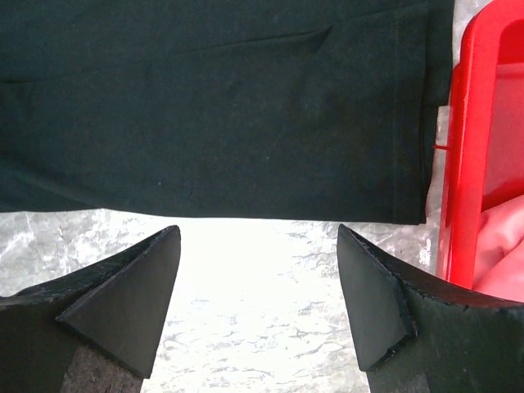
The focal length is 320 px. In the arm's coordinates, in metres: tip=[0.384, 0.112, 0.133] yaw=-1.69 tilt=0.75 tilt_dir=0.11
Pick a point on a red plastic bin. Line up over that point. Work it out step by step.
Red plastic bin: pixel (485, 157)
Spot straight below the gripper: (294, 195)
Error right in the image ≈ 0.109 m
Error up in the image ≈ 0.035 m
Image right, in the arm's axes = (cos(yaw), sin(yaw)) = (cos(-1.69), sin(-1.69)) = (-0.119, -0.993)
Image up, in the arm's axes = (-sin(yaw), cos(yaw)) = (0.993, -0.119)
Move = error right * image right + error up * image up = 0.109 * (-0.119, -0.993) + 0.035 * (0.993, -0.119) = (0.022, -0.112) m
Goal = tip + move = (0.384, 0.112) + (0.022, -0.112) = (0.406, 0.000) m
Length of the move = sqrt(0.022^2 + (-0.112)^2) = 0.114 m
Lined up already (within 0.02 m)? 0.114 >= 0.02, so no
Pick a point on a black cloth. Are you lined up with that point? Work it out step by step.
Black cloth: pixel (197, 108)
Spot straight below the gripper: (294, 195)
Error right in the image ≈ -0.080 m
Error up in the image ≈ 0.071 m
Image right, in the arm's axes = (cos(yaw), sin(yaw)) = (cos(-1.69), sin(-1.69)) = (-0.119, -0.993)
Image up, in the arm's axes = (-sin(yaw), cos(yaw)) = (0.993, -0.119)
Move = error right * image right + error up * image up = -0.080 * (-0.119, -0.993) + 0.071 * (0.993, -0.119) = (0.080, 0.071) m
Goal = tip + move = (0.384, 0.112) + (0.080, 0.071) = (0.464, 0.183) m
Length of the move = sqrt(0.080^2 + 0.071^2) = 0.107 m
Lined up (within 0.02 m)? 0.107 >= 0.02, so no
